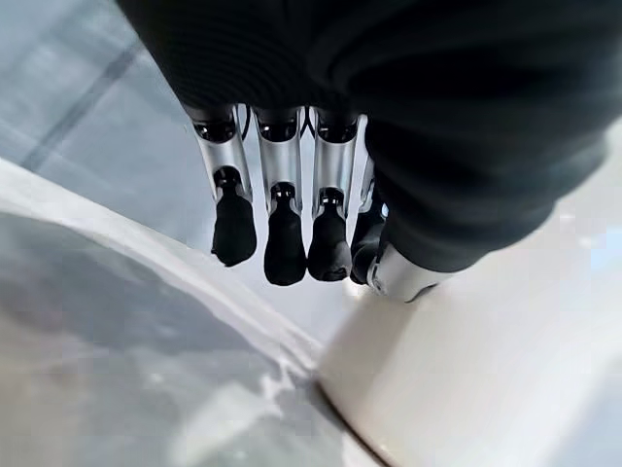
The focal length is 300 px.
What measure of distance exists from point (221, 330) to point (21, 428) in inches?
2.88

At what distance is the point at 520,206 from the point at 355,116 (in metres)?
0.066

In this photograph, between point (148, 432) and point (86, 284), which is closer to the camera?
point (148, 432)

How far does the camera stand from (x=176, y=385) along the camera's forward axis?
87 millimetres

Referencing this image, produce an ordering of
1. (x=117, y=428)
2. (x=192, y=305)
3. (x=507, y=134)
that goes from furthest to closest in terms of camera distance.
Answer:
(x=192, y=305) → (x=117, y=428) → (x=507, y=134)

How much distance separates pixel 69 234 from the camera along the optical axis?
0.104 meters

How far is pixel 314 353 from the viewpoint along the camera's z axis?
0.156 metres

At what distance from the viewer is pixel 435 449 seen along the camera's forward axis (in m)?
0.118

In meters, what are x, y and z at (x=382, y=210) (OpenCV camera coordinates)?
(0.029, -0.017, 0.131)

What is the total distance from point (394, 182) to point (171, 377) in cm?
8.1

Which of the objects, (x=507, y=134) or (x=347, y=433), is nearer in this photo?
(x=507, y=134)

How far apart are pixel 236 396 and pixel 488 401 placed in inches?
3.59

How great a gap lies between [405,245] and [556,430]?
0.164 meters

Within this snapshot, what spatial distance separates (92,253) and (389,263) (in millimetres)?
102

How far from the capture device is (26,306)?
0.080m

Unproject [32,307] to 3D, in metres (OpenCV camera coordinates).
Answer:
(-0.075, 0.015, 0.081)

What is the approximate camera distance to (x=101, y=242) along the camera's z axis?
4.31 inches

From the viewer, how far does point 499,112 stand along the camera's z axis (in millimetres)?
38

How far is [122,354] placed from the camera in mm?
84

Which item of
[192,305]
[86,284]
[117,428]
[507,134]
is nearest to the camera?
[507,134]

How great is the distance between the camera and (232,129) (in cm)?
10.9

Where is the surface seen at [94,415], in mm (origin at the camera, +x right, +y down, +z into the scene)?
(-47, 35, 65)

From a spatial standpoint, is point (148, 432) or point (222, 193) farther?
point (222, 193)
